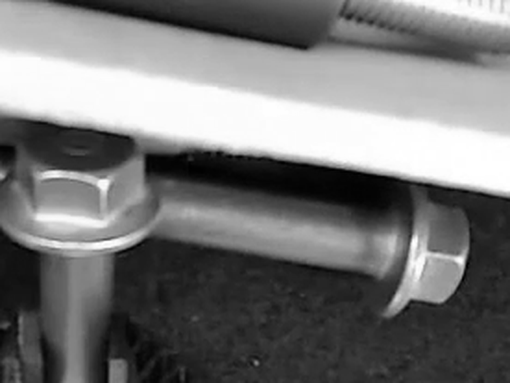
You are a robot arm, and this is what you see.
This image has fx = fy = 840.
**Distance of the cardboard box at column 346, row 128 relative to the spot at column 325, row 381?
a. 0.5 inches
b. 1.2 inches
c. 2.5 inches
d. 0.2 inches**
c

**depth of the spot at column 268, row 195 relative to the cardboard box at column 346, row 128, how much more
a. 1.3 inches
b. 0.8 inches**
a

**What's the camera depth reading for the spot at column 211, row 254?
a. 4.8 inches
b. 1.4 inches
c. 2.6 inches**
a

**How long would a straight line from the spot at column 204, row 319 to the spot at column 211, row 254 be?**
0.4 inches

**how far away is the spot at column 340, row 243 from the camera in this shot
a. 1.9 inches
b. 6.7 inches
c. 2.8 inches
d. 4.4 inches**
d

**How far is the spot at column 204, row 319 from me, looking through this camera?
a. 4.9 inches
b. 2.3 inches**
a

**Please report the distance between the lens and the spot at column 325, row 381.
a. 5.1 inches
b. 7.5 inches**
a

